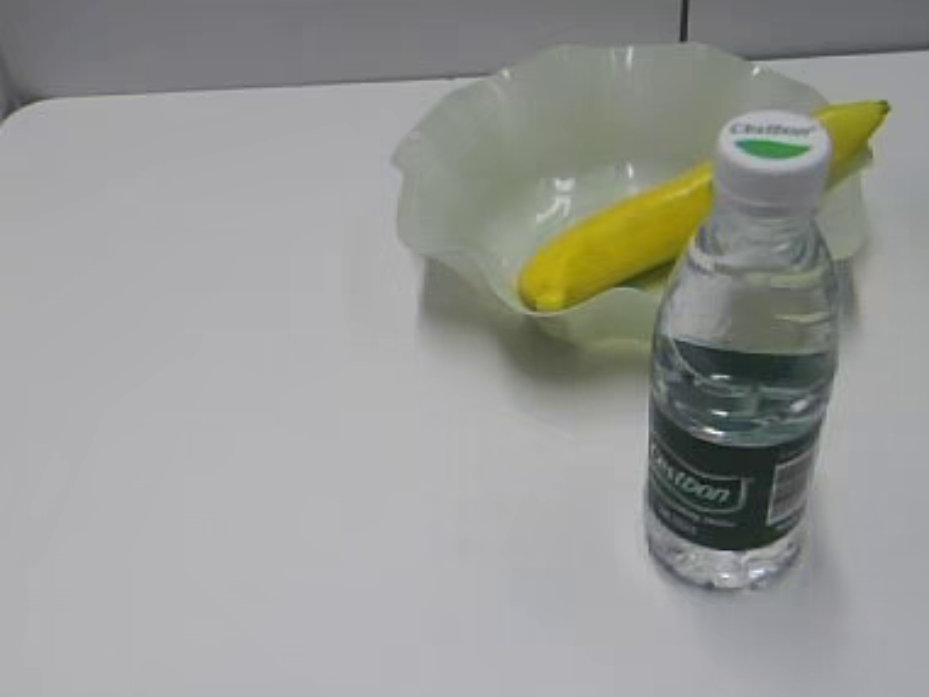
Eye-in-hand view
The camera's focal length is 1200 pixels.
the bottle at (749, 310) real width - 2.1 in
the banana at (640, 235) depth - 21.1 in
